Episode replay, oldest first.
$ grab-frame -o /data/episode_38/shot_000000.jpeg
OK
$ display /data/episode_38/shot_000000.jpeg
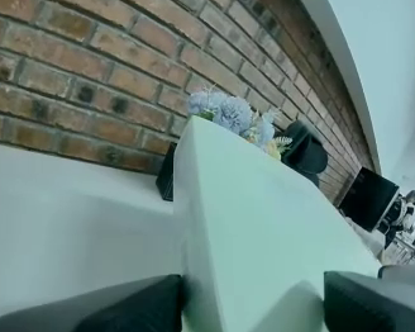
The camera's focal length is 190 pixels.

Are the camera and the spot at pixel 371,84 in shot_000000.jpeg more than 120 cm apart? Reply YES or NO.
NO.
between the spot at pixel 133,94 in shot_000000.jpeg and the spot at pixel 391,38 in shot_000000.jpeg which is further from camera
I think the spot at pixel 391,38 in shot_000000.jpeg.
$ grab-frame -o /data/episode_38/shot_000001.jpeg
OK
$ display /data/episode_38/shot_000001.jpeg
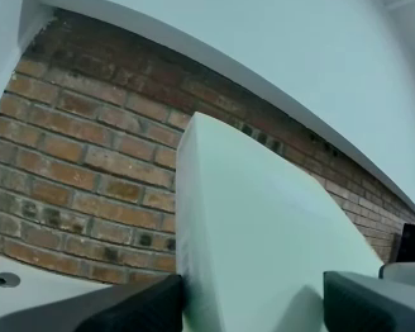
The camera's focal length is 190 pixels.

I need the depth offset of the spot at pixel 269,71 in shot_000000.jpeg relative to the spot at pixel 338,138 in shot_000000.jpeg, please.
Around -45 cm, I think.
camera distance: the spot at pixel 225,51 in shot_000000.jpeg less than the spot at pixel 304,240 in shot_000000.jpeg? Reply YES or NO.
NO.
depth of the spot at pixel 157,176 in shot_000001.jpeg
Close to 53 cm.
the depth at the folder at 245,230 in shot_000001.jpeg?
Its depth is about 11 cm.
